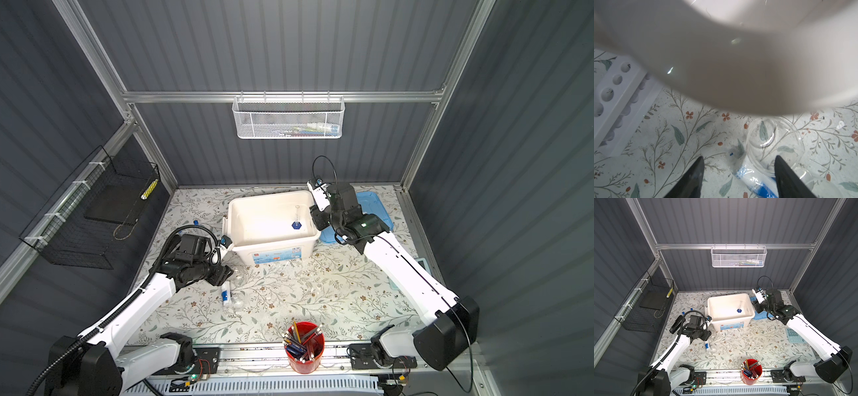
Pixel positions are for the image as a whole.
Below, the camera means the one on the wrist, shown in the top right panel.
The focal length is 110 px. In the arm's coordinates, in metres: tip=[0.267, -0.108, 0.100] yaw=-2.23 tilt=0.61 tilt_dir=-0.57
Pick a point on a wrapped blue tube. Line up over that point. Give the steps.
Wrapped blue tube: pixel (758, 181)
Going straight down, the gripper lands at: (741, 140)
Error right in the picture ≈ 0.024 m
Error up in the picture ≈ -0.046 m
Picture right, in the arm's axes = (cos(yaw), sin(yaw)) = (cos(-2.23), sin(-2.23)) = (-0.612, -0.790)
Picture up, in the arm's axes = (-sin(yaw), cos(yaw)) = (0.790, -0.612)
Move = error right × picture right + error up × picture up = 0.024 × (-0.612, -0.790) + (-0.046) × (0.790, -0.612) = (-0.051, 0.009) m
Goal = tip + move = (0.267, -0.108) + (-0.051, 0.009) = (0.216, -0.099) m
Distance to move = √((-0.051)² + 0.009²) = 0.052 m
Lined up to begin with (within 0.02 m)? 0.052 ≥ 0.02, so no
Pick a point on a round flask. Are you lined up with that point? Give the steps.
Round flask: pixel (774, 142)
Going straight down, the gripper lands at: (741, 140)
Error right in the picture ≈ 0.054 m
Error up in the picture ≈ -0.004 m
Picture right, in the arm's axes = (cos(yaw), sin(yaw)) = (cos(-2.23), sin(-2.23)) = (-0.612, -0.790)
Picture up, in the arm's axes = (-sin(yaw), cos(yaw)) = (0.790, -0.612)
Move = error right × picture right + error up × picture up = 0.054 × (-0.612, -0.790) + (-0.004) × (0.790, -0.612) = (-0.036, -0.040) m
Goal = tip + move = (0.267, -0.108) + (-0.036, -0.040) = (0.231, -0.148) m
Distance to move = √((-0.036)² + (-0.040)²) = 0.054 m
Lined up (within 0.02 m)? 0.054 ≥ 0.02, so no
